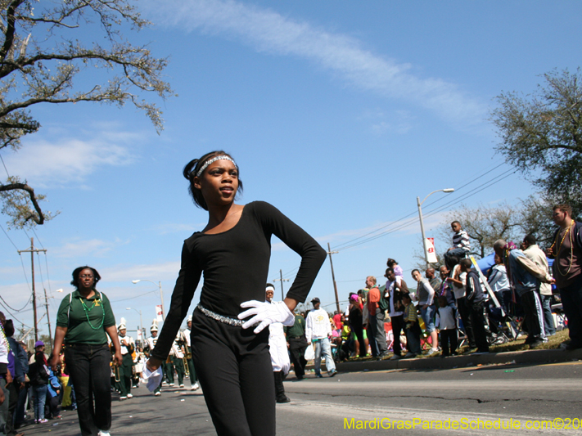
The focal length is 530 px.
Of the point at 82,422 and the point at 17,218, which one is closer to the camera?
the point at 82,422

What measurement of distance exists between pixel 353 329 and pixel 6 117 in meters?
11.8

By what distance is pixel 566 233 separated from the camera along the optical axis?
25.7 ft

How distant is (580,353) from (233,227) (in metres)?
6.79

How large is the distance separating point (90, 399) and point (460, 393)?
176 inches

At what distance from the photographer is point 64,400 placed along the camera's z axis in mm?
14470

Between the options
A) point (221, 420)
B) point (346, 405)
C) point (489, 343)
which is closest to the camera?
point (221, 420)

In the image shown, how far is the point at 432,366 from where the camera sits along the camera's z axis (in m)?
11.0

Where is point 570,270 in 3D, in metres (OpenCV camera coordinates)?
(3.92, 0.73, 7.60)

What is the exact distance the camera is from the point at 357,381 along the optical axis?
424 inches

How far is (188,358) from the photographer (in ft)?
52.3

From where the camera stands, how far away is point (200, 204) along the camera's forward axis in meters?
3.41

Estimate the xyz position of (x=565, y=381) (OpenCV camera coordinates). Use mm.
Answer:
(3265, 1951, 6462)

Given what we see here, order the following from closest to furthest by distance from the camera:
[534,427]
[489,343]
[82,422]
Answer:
[534,427]
[82,422]
[489,343]

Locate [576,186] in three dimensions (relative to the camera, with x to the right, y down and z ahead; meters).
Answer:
(18.07, -2.02, 34.34)

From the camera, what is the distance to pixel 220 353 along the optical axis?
263cm

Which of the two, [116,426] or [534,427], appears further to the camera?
[116,426]

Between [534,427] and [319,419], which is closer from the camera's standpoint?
[534,427]

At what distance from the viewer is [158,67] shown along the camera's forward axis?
14882mm

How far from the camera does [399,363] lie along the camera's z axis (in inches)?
476

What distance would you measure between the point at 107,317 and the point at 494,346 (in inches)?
303

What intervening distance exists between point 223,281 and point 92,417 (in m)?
4.09

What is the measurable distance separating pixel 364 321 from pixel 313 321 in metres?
1.69
